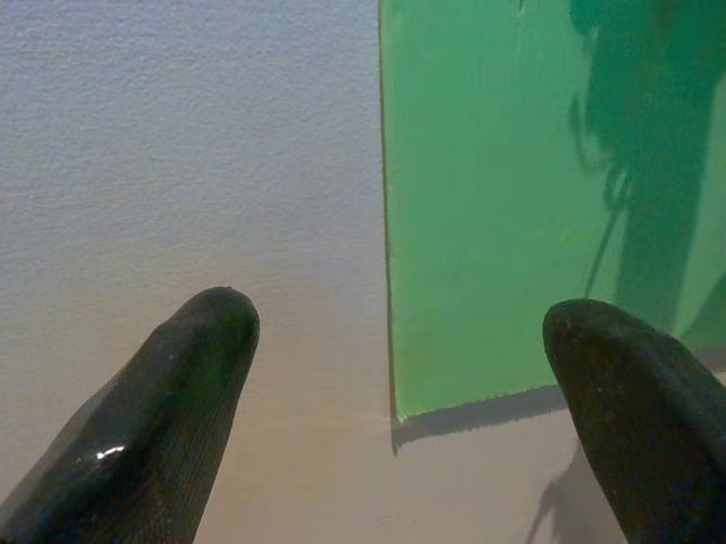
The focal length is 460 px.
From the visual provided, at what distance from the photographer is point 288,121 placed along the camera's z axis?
7.26 inches

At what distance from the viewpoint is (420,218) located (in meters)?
0.21

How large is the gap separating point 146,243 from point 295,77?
0.308 feet

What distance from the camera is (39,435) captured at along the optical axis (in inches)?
9.54

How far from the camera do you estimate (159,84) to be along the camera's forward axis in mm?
168

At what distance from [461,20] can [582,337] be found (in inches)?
5.47

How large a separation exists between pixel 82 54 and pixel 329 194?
0.335 feet

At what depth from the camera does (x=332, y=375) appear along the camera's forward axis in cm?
26.3

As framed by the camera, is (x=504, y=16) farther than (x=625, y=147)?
No

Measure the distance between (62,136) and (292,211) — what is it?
0.09 m

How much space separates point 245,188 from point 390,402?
0.16 meters

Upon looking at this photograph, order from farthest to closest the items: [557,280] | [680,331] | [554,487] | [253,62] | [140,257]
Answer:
1. [554,487]
2. [680,331]
3. [557,280]
4. [140,257]
5. [253,62]

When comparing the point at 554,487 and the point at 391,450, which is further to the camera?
the point at 554,487

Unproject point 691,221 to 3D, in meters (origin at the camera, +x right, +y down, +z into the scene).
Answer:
(0.171, -0.026, 0.243)

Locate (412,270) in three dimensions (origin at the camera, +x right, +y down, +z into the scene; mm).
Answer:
(22, 0, 225)

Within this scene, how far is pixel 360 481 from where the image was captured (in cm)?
32.2

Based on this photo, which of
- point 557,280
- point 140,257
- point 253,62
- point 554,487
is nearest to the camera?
point 253,62

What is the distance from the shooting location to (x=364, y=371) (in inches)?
10.49

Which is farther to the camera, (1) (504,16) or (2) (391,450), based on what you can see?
(2) (391,450)

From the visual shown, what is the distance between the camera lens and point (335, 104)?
185 mm

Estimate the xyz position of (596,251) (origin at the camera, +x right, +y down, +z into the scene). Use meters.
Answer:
(0.119, -0.010, 0.239)

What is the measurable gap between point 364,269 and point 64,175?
13.2cm

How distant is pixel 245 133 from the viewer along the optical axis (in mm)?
183
